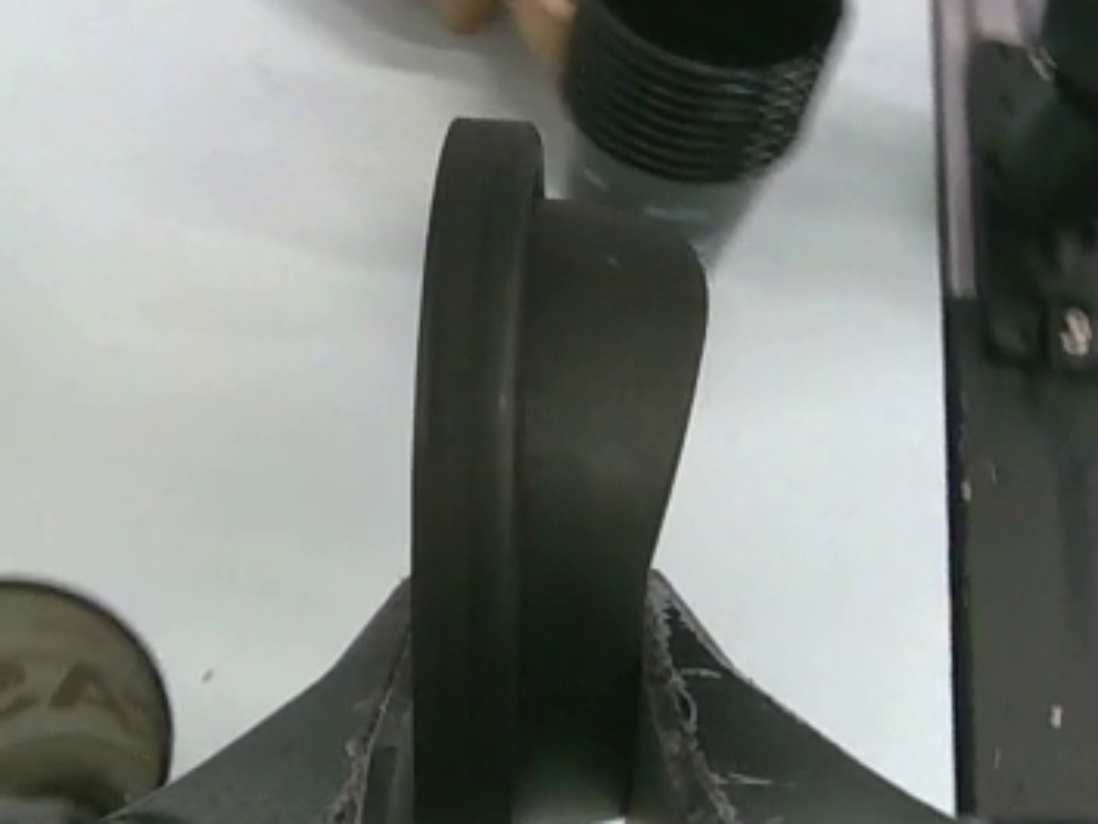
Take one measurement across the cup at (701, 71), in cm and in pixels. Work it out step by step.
Real size ~ 7.8 cm
Endpoints: (576, 19), (803, 114)
Size in the image = sqrt((803 - 576)**2 + (114 - 19)**2) = 246 px
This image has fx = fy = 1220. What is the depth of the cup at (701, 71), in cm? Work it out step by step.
Depth = focal length * real size / size in the image = 1220 * 7.8 / 246 = 38.7 cm
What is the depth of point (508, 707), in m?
0.110
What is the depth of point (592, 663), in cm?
11.6
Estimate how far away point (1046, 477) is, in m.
0.472
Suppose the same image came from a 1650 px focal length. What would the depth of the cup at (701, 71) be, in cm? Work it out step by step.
Depth = focal length * real size / size in the image = 1650 * 7.8 / 246 = 52.3 cm
